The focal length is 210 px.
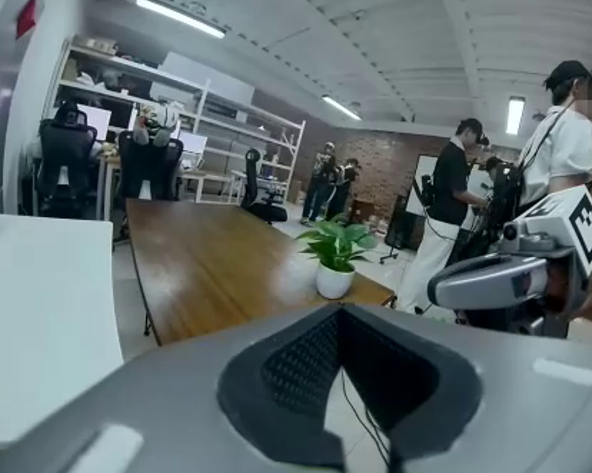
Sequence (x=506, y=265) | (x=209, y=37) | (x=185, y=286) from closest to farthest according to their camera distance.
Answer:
(x=506, y=265) < (x=185, y=286) < (x=209, y=37)

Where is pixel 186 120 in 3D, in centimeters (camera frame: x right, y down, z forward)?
(-168.8, -163.6, 285.8)

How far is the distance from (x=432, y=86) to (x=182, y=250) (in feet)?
12.904

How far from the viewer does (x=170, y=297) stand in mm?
431

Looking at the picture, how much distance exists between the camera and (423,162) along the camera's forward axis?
2.647 meters

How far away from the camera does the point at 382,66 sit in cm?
249.6

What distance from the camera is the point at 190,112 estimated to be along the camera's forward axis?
2.797 meters

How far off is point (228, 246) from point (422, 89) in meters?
3.910

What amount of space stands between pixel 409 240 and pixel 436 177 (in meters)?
2.925

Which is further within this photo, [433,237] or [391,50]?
[391,50]

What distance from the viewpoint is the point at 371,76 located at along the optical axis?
107.30 inches

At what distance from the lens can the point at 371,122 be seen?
4445 millimetres

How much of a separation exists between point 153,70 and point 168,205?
2576 mm

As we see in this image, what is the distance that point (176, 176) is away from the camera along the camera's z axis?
6.133 ft

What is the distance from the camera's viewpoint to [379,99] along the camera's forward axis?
3.657m

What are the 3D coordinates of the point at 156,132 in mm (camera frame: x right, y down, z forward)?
(-1045, -708, 1381)

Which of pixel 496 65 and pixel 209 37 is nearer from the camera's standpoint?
pixel 496 65

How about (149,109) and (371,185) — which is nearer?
(149,109)

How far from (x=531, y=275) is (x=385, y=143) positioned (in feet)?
16.472

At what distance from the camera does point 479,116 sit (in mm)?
2439

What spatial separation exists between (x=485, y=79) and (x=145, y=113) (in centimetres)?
383.3

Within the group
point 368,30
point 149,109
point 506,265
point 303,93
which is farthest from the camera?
point 303,93

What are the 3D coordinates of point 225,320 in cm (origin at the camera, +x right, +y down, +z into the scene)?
(-13.7, 16.3, 41.7)
